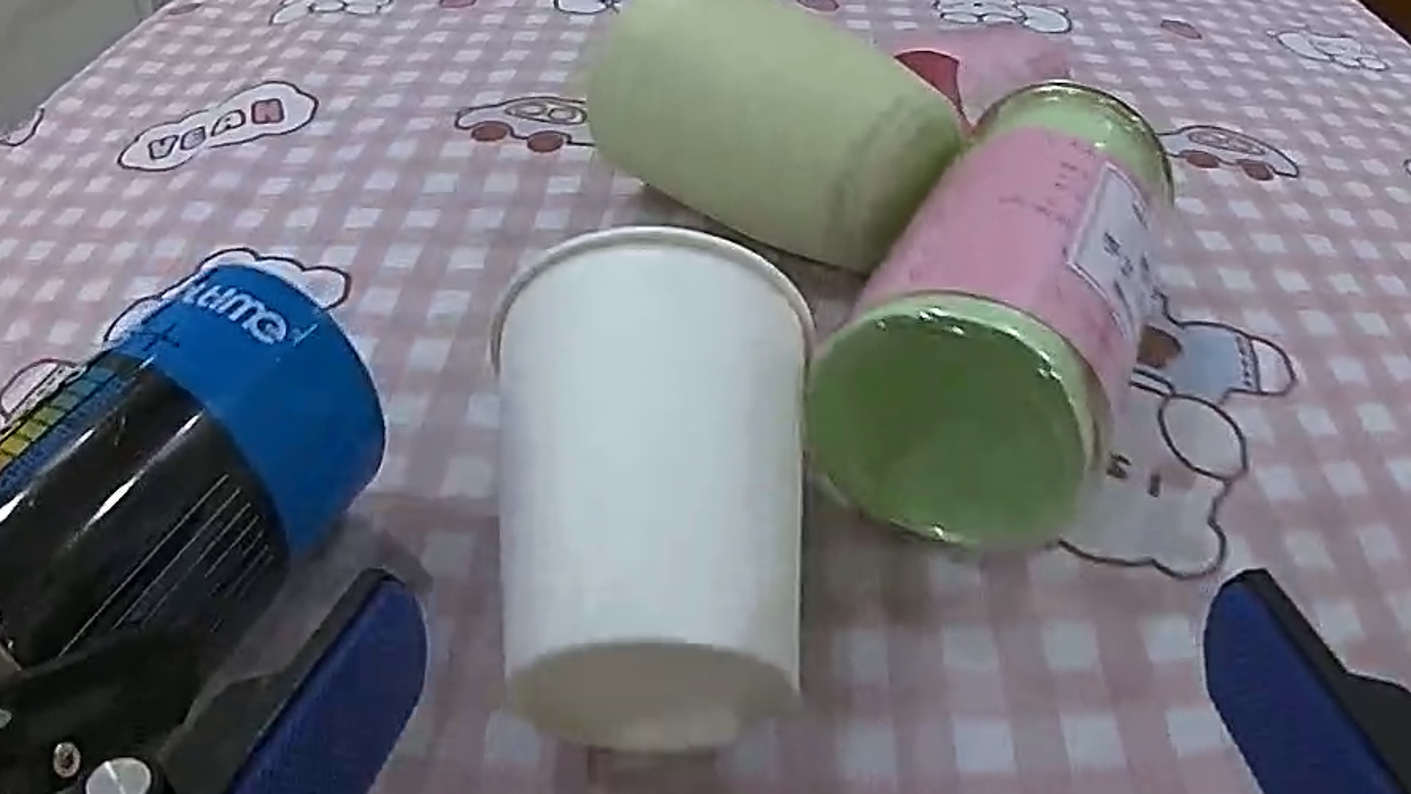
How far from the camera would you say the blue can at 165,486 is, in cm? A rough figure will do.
Close to 15 cm.
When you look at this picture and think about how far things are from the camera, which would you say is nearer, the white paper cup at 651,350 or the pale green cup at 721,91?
That's the white paper cup.
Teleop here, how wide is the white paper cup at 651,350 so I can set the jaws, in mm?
Best guess: 58 mm.
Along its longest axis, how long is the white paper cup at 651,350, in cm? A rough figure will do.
About 10 cm, I think.
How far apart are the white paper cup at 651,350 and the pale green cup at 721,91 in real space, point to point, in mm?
127 mm
